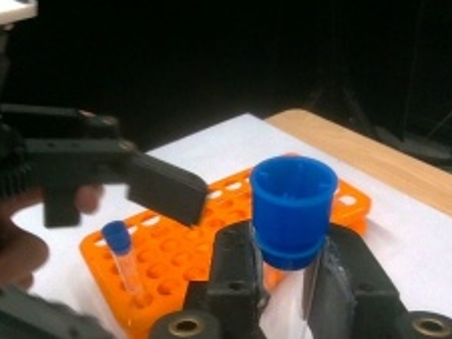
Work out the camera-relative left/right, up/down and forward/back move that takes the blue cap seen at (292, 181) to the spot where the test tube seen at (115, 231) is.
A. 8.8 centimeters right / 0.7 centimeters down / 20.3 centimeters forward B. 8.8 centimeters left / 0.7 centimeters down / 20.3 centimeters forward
B
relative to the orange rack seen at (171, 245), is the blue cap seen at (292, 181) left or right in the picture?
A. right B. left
A
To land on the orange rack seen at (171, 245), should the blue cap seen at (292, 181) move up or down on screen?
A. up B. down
B
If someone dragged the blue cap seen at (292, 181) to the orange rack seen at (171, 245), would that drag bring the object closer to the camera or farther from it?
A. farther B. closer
A
